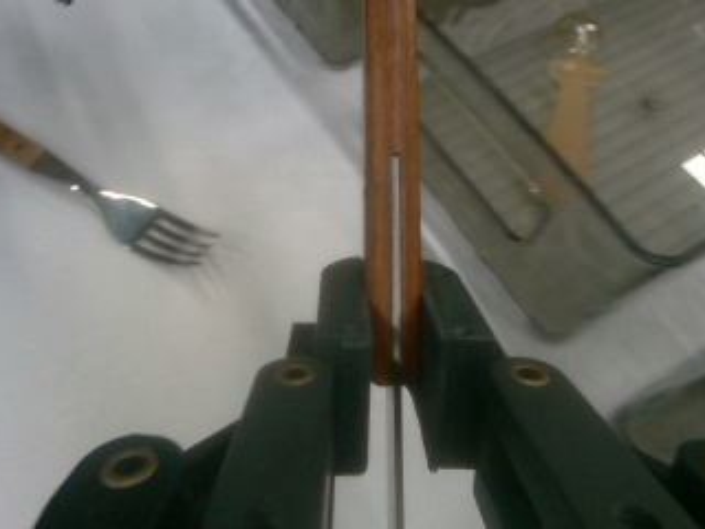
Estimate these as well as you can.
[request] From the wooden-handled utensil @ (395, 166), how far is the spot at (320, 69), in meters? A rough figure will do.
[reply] 0.20 meters
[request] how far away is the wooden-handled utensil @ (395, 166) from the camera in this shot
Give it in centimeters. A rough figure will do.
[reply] 9 centimeters
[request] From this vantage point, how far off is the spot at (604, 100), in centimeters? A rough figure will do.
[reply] 25 centimeters
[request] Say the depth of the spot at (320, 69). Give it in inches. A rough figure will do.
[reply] 10 inches
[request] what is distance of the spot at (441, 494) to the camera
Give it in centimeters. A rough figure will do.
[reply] 17 centimeters
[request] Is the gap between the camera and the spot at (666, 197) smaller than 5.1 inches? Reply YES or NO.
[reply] NO
